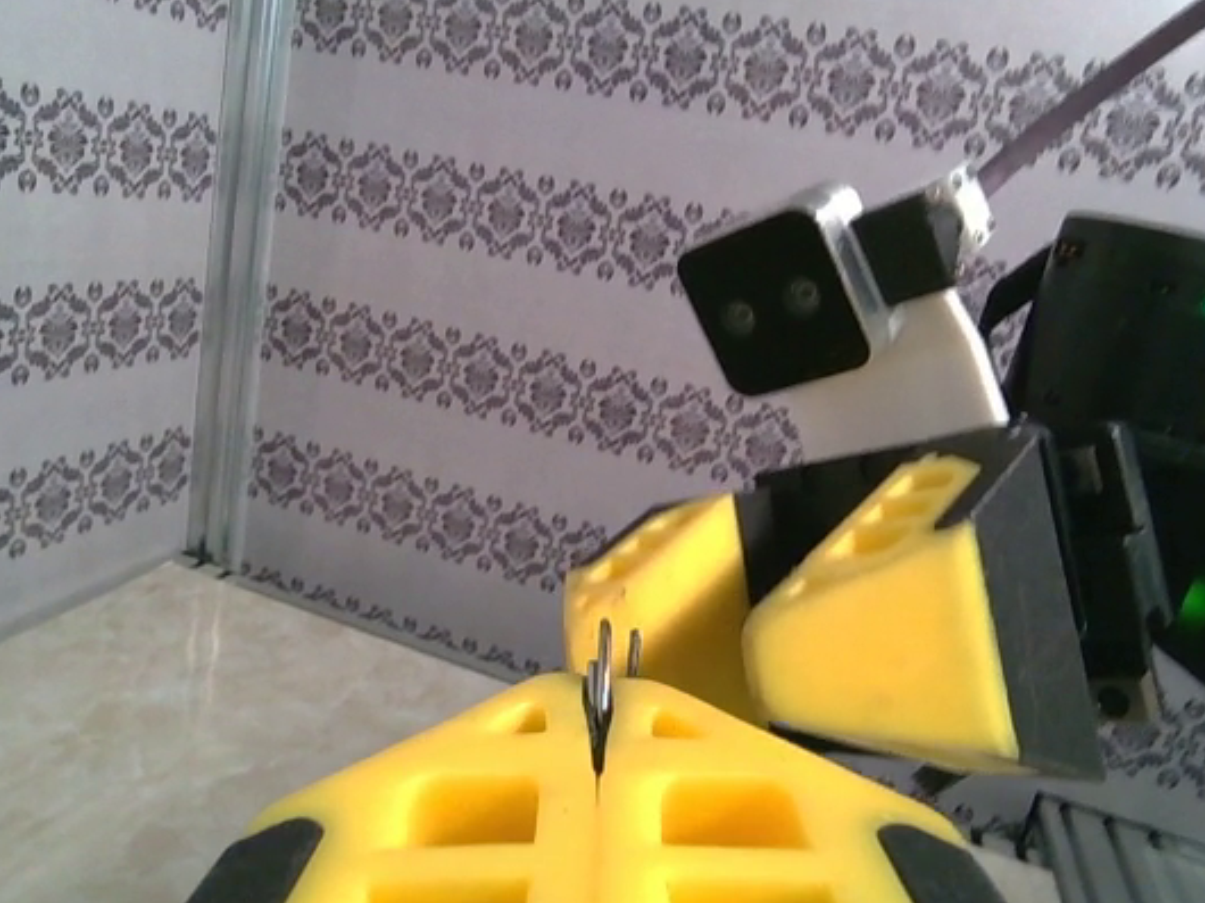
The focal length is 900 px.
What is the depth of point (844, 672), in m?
0.129
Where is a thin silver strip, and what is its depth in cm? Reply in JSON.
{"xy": [260, 87], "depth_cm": 73.5}
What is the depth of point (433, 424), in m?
0.763
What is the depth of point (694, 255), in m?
0.219
